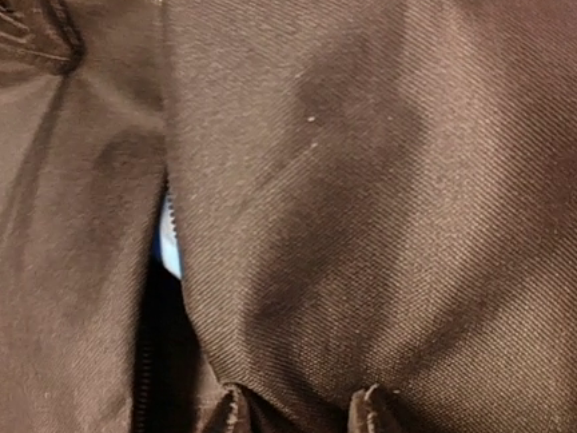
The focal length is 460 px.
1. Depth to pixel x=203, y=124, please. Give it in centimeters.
9.6
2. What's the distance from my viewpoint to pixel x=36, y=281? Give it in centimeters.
12.7
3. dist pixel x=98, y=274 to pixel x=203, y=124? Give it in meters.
0.054
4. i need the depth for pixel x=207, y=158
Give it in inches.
3.7
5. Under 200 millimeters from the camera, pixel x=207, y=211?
Yes
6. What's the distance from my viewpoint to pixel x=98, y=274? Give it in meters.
0.118
